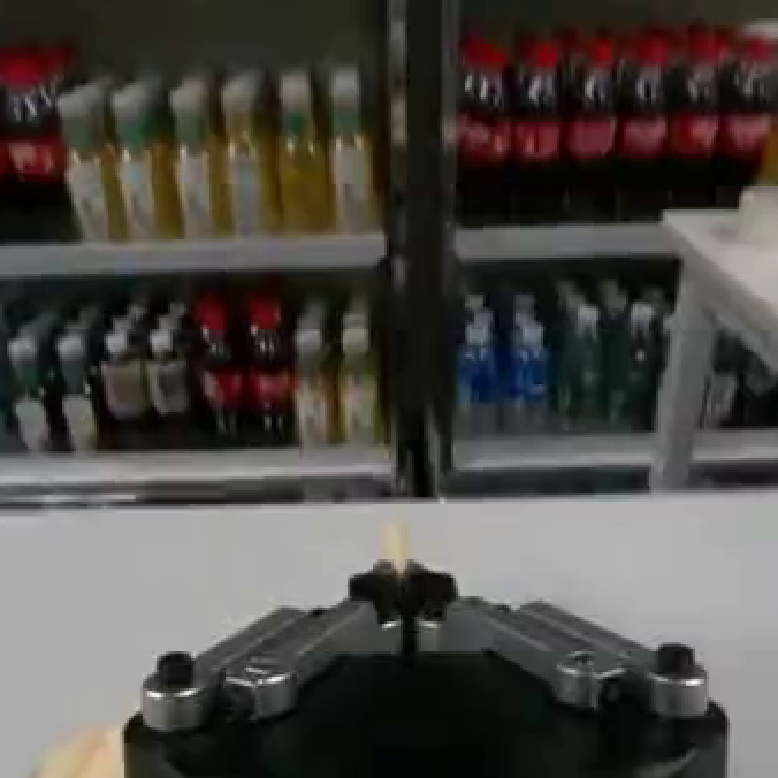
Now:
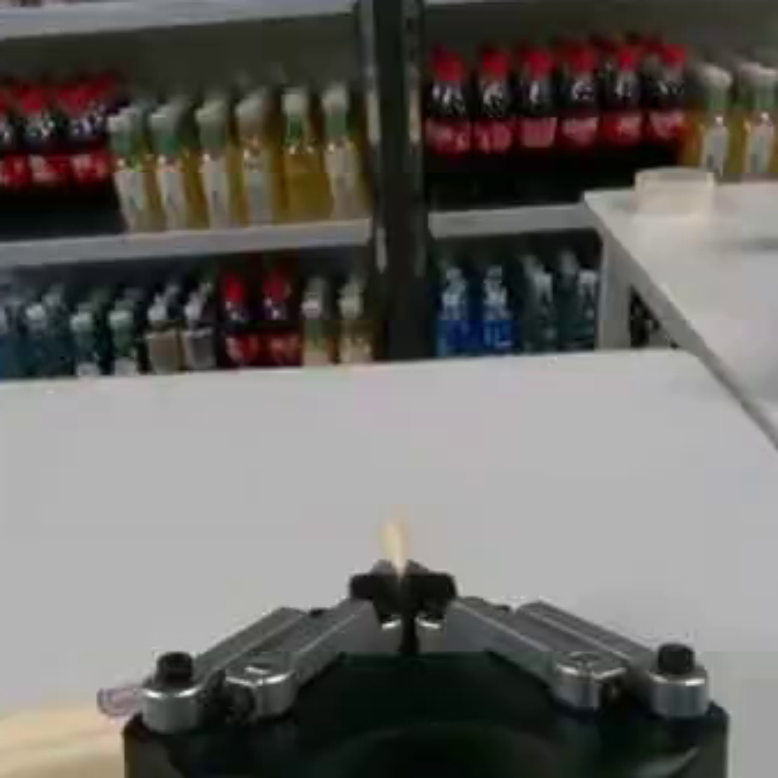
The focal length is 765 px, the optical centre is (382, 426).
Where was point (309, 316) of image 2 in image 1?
[304, 350]
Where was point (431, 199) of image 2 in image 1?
[458, 213]
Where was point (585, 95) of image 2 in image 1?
[653, 94]
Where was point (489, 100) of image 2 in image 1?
[534, 95]
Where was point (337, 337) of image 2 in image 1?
[337, 376]
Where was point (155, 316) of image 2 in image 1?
[114, 344]
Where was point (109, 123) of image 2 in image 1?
[60, 105]
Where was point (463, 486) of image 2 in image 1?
out of view
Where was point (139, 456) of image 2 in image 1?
[59, 730]
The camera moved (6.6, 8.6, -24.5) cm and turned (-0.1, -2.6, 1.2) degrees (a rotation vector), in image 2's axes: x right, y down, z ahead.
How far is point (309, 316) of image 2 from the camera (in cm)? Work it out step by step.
Match in image 1: (304, 350)
Lens distortion: small
With the camera's turn undone = (304, 350) rotated by (0.1, 2.6, -1.2) degrees = (337, 350)
Shift in y = 350 - 316 = 34 px
Pixels from centre = 350 - 426 = -76 px
Depth = (focal length * move down - pixels from centre * move ahead) / shift = (765 * 8.6 - (-76) * (-24.5)) / 34 = (6579 - 1862) / 34 = 4717 / 34 = 138.7 cm
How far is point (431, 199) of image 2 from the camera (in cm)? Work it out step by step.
Match in image 1: (458, 213)
Lens distortion: small
With the camera's turn undone = (458, 213) rotated by (0.1, 2.6, -1.2) degrees = (489, 208)
Shift in x = 489 - 431 = 58 px
Pixels from centre = 489 - 382 = 107 px
Depth = (focal length * move right - pixels from centre * move ahead) / shift = (765 * 6.6 - 107 * (-24.5)) / 58 = (5049 - (-2621.5)) / 58 = 7670.5 / 58 = 132.2 cm
